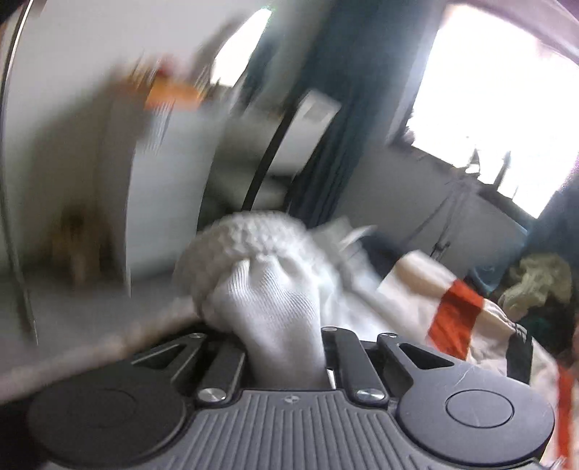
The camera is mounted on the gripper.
**Next, the distance between pixel 127,263 and pixel 299,202.
(A) 23.1 inches (B) 46.5 inches**
B

**Which is nearest the camera out of pixel 184,211 and pixel 397,221?
(A) pixel 184,211 (B) pixel 397,221**
A

**Find the depth of pixel 299,202.
(A) 157.3 inches (B) 32.5 inches (C) 71.5 inches**
C

